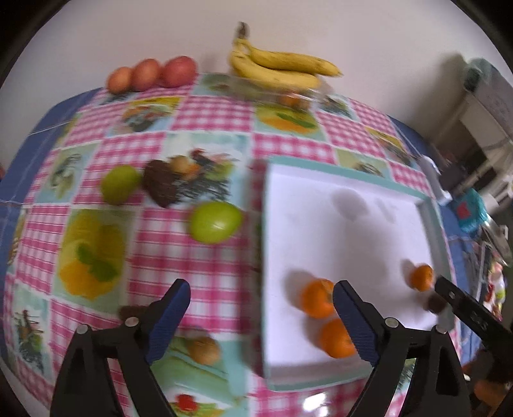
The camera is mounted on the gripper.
**In camera-relative terms, what left/right, up/down and forward/back movement carries the white tray at pixel (x=335, y=223) to the position of the orange at pixel (x=316, y=296)?
(a) 4.3 centimetres left / 6.1 centimetres up / 6.9 centimetres back
(b) 4.3 centimetres left / 6.1 centimetres down / 6.9 centimetres back
(c) 4.3 centimetres right / 6.1 centimetres down / 6.9 centimetres back
(d) 4.3 centimetres right / 6.1 centimetres up / 6.9 centimetres back**
b

**The green lime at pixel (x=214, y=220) is where the orange at pixel (x=316, y=296) has to end up. Which way does it move, left or right?
(a) right
(b) left**
b

**In the frame, which way do you look from the green lime to find the orange at pixel (x=316, y=296): down or up?
(a) down
(b) up**
a

**Is the green lime too broad to fit between fingers with a 8 centimetres opening?
(a) Yes
(b) No**
b

